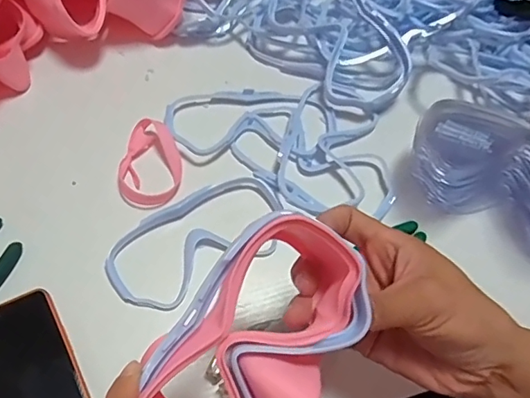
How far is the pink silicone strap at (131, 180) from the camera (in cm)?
41.3
